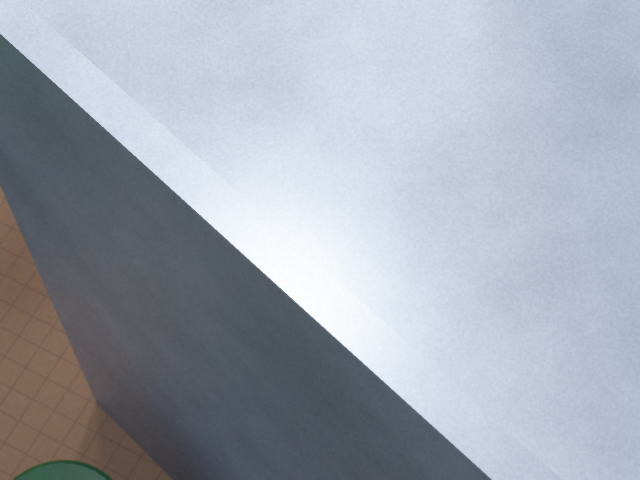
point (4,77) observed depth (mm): 367
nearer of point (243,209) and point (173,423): point (243,209)
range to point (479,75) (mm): 334
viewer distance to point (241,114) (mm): 329
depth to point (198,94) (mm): 332
